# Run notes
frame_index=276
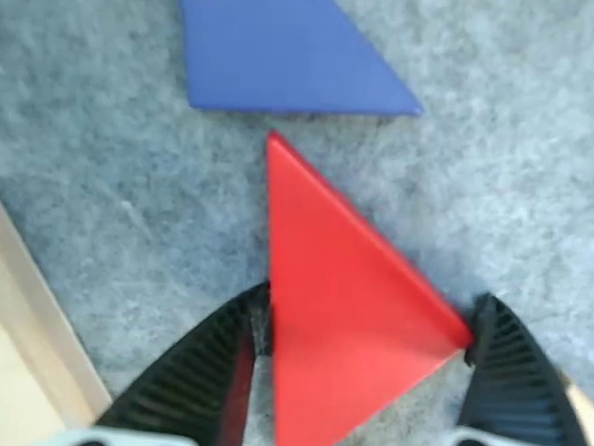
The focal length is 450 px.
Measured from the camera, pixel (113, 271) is eleven centimetres away.
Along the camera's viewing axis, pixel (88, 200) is ten centimetres out.
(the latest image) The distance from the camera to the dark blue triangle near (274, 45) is eight centimetres.
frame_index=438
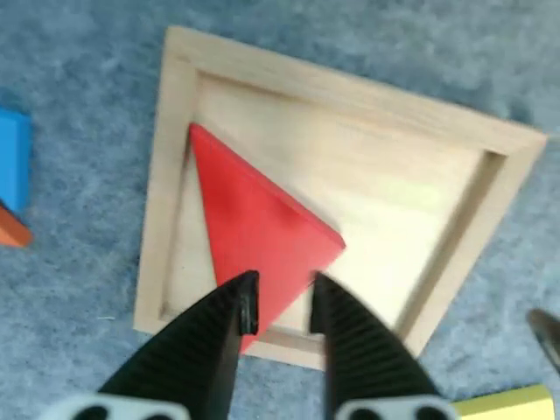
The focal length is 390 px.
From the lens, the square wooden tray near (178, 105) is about twelve centimetres away.
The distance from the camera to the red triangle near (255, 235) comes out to fifteen centimetres.
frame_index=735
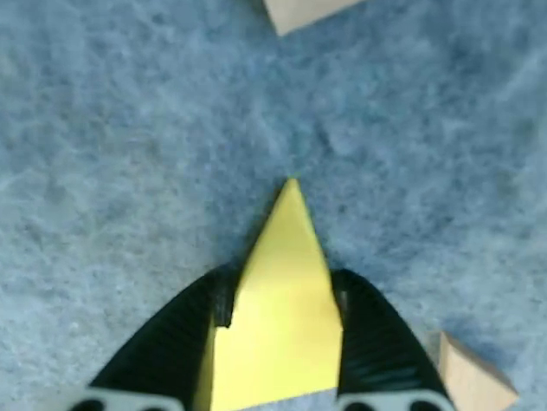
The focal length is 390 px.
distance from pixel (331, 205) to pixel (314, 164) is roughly one centimetre
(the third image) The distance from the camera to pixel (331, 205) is nine centimetres.
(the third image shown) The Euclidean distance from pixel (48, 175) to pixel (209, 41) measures five centimetres.
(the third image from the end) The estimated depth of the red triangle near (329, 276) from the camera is ten centimetres.
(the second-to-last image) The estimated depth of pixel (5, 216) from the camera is fifteen centimetres.
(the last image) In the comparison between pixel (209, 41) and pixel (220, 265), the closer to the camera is pixel (209, 41).
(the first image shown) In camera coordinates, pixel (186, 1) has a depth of eight centimetres.
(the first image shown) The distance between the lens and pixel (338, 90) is eight centimetres.
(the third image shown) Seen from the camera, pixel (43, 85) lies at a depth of nine centimetres.
